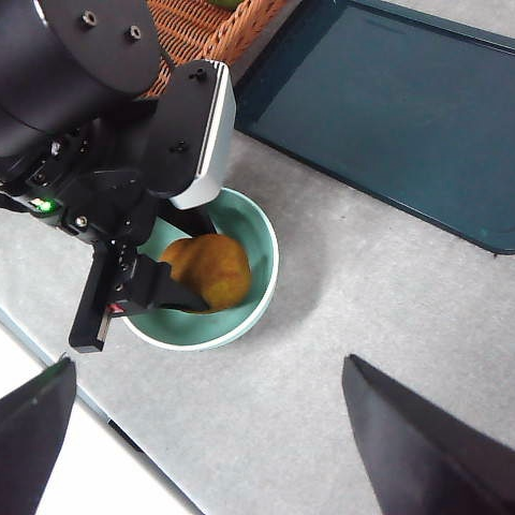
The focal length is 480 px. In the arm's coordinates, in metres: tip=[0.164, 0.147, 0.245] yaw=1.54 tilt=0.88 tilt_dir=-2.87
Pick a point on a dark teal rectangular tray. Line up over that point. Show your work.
Dark teal rectangular tray: at (416, 106)
Going straight down, the gripper lands at: (322, 446)
Offset right in the image ≈ 0.095 m
Offset up in the image ≈ 0.246 m
Image right, in the arm's axes = (cos(yaw), sin(yaw)) = (cos(1.54), sin(1.54)) = (0.031, 1.000)
Image up, in the arm's axes = (-sin(yaw), cos(yaw)) = (-1.000, 0.031)
Move = offset right · image right + offset up · image up = 0.095 · (0.031, 1.000) + 0.246 · (-1.000, 0.031) = (-0.243, 0.103) m
Goal = tip + move = (0.164, 0.147) + (-0.243, 0.103) = (-0.079, 0.250) m
Distance to move = √((-0.243)² + 0.103²) = 0.264 m
Already lined up (within 0.02 m)? 0.264 ≥ 0.02, so no
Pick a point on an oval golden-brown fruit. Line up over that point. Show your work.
Oval golden-brown fruit: at (208, 263)
Going straight down, the gripper lands at: (322, 446)
Offset right in the image ≈ -0.056 m
Offset up in the image ≈ 0.108 m
Image right, in the arm's axes = (cos(yaw), sin(yaw)) = (cos(1.54), sin(1.54)) = (0.031, 1.000)
Image up, in the arm's axes = (-sin(yaw), cos(yaw)) = (-1.000, 0.031)
Move = offset right · image right + offset up · image up = -0.056 · (0.031, 1.000) + 0.108 · (-1.000, 0.031) = (-0.110, -0.053) m
Goal = tip + move = (0.164, 0.147) + (-0.110, -0.053) = (0.054, 0.094) m
Distance to move = √((-0.110)² + (-0.053)²) = 0.122 m
Already lined up (within 0.02 m)? 0.122 ≥ 0.02, so no
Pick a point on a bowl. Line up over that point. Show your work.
Bowl: at (173, 329)
Going straight down, the gripper lands at: (322, 446)
Offset right in the image ≈ -0.093 m
Offset up in the image ≈ 0.076 m
Image right, in the arm's axes = (cos(yaw), sin(yaw)) = (cos(1.54), sin(1.54)) = (0.031, 1.000)
Image up, in the arm's axes = (-sin(yaw), cos(yaw)) = (-1.000, 0.031)
Move = offset right · image right + offset up · image up = -0.093 · (0.031, 1.000) + 0.076 · (-1.000, 0.031) = (-0.079, -0.091) m
Goal = tip + move = (0.164, 0.147) + (-0.079, -0.091) = (0.085, 0.056) m
Distance to move = √((-0.079)² + (-0.091)²) = 0.121 m
Already lined up (within 0.02 m)? 0.121 ≥ 0.02, so no
